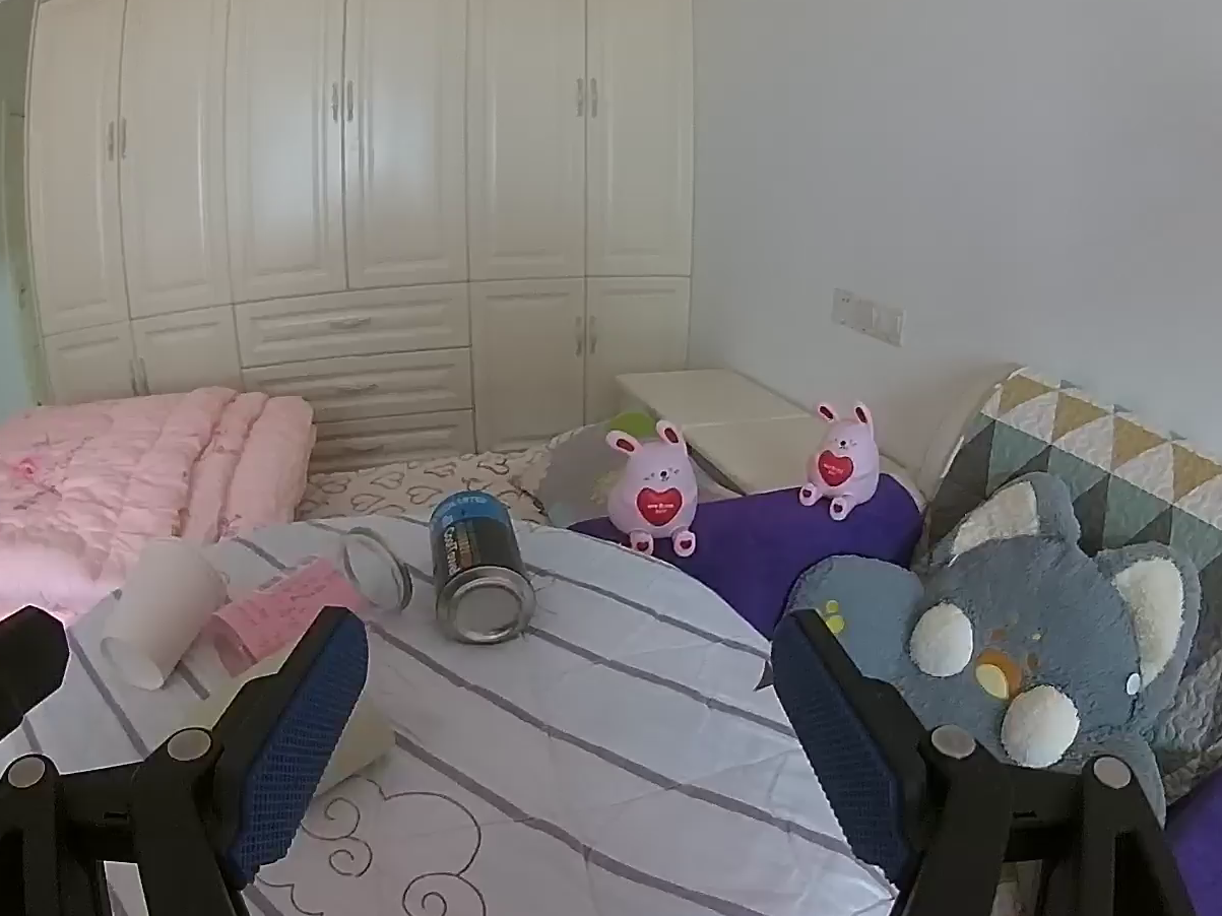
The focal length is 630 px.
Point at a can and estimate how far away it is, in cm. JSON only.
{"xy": [477, 571], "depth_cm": 38.1}
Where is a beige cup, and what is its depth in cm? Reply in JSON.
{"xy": [359, 747], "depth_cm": 27.4}
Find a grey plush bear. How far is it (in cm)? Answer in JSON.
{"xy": [1035, 642], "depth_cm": 52.4}
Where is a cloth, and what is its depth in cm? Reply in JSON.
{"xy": [578, 774], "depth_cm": 29.9}
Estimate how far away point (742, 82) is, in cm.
159.8
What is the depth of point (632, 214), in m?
2.019
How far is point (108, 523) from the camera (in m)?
0.849
